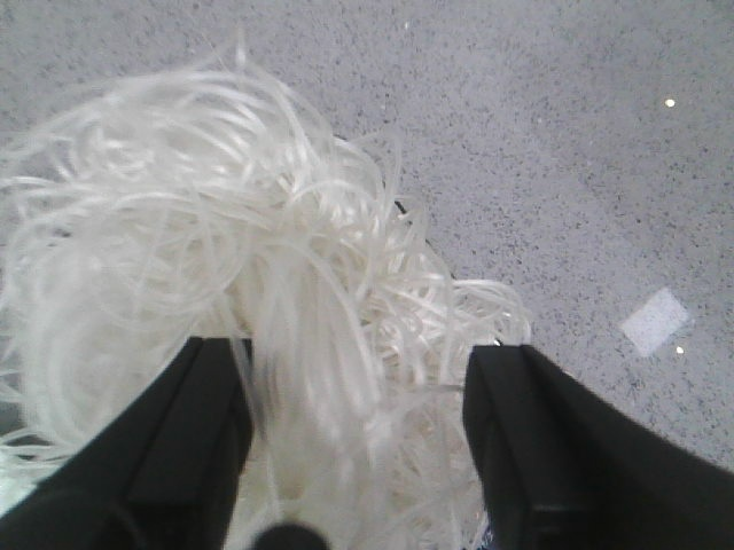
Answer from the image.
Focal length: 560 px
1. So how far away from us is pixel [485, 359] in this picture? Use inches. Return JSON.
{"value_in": 4}
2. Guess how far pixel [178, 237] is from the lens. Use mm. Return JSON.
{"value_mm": 157}
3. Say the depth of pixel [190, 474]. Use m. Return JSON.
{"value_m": 0.07}
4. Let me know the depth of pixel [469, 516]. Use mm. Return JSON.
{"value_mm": 175}
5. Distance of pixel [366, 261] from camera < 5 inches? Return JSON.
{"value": false}
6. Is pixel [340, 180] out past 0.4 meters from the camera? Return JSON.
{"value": false}
